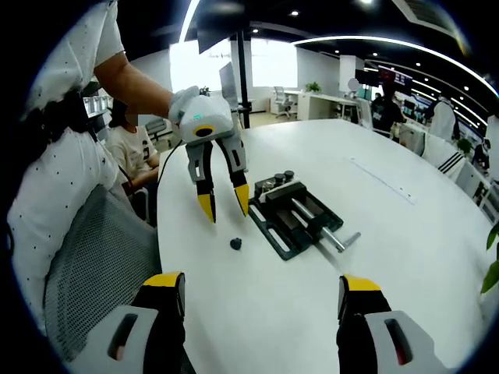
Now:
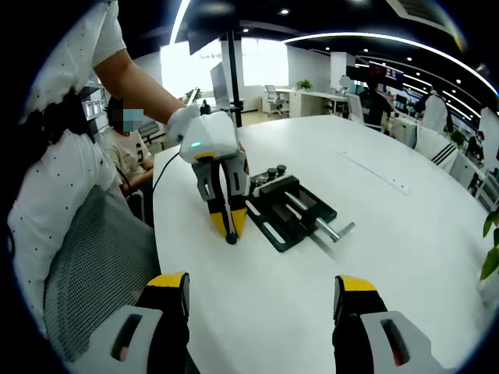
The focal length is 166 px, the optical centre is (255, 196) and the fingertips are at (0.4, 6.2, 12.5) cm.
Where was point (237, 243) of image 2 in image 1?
[241, 248]
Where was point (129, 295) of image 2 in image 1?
[131, 296]
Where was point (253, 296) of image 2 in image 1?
[254, 302]
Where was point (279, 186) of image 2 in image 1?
[286, 193]
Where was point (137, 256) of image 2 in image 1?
[139, 257]
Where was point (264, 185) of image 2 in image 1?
[271, 190]
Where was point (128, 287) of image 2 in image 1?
[130, 288]
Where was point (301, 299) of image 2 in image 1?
[303, 308]
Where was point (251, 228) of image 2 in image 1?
[255, 233]
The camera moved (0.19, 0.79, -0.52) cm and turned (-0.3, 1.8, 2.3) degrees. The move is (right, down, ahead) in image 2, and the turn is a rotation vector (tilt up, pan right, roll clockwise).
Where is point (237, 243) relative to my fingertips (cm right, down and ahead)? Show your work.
Same point in image 1: (241, 248)
Lens distortion: small
Without the rotation = (241, 248) rotated by (0.3, -1.8, -2.3) degrees = (238, 248)
Disparity in y = 248 − 243 = 5 px, too small to triangulate
Depth by eye ≈ 25.8 cm
Right of the camera ≈ -3.0 cm
Down from the camera ≈ 7.5 cm
From the fingertips = (right, down, depth) − fingertips = (-3.0, 7.5, 25.8) − (0.4, 6.2, 12.5) = (-3.4, 1.3, 13.3) cm
Would the fingertips close on that exact spot? no
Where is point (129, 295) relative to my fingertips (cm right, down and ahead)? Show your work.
Same point in image 1: (131, 296)
Lens distortion: too large to triangulate
Depth by eye ≈ 14.5 cm
Right of the camera ≈ -17.1 cm
Down from the camera ≈ 13.4 cm
From the fingertips = (right, down, depth) − fingertips = (-17.1, 13.4, 14.5) − (0.4, 6.2, 12.5) = (-17.5, 7.2, 2.0) cm
Would the fingertips close on that exact spot? no
